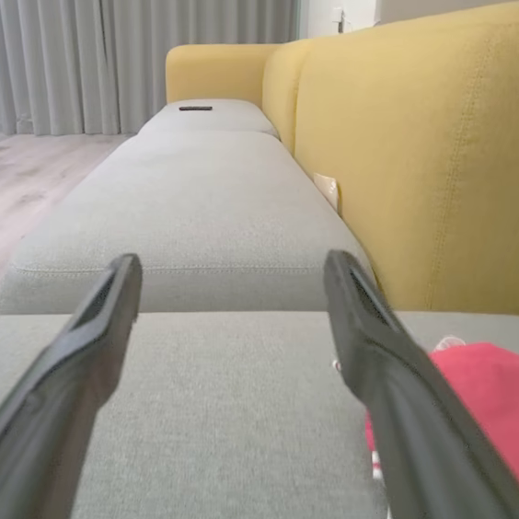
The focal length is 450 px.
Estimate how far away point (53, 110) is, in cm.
367.3
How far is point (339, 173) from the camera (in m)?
0.955
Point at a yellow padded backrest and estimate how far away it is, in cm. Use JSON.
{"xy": [493, 116], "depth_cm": 50.0}
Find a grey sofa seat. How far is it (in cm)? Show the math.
Location: (199, 199)
Edge pixels: (40, 223), (339, 218)
Size in the image = sqrt((339 - 40)**2 + (223 - 218)**2) = 299 px
Actual size ~ 49.9 cm
Distance = focal length * actual size / size in the image = 450 * 49.9 / 299 = 75.1 cm
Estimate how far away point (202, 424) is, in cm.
29.3
